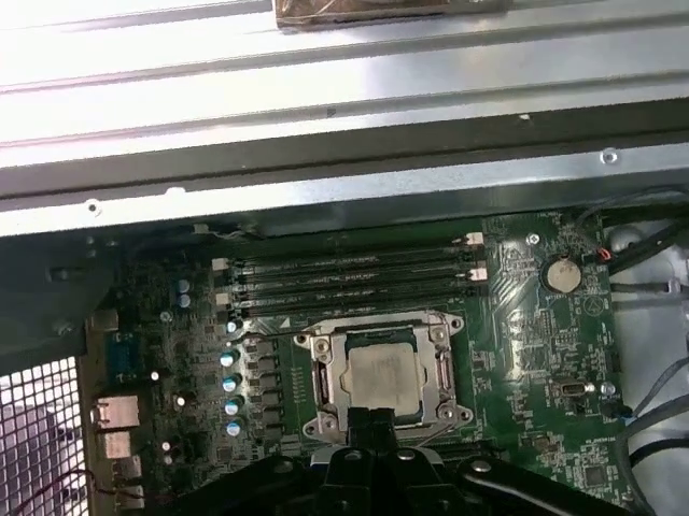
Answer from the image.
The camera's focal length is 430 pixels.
From the viewpoint of this photo, the cpu cover at pixel (444, 371) is 25.2 cm away.
Along the camera's viewing axis, the spot at pixel (355, 66) is 28.9 cm out.
Measured in 3D, the distance from the cpu cover at pixel (444, 371) to the spot at pixel (622, 404) is 11.1 cm.
Relative to the camera, the spot at pixel (279, 167) sits at a depth of 11.2 cm.
Measured from the camera, the spot at pixel (556, 398) is 25.6 cm away.
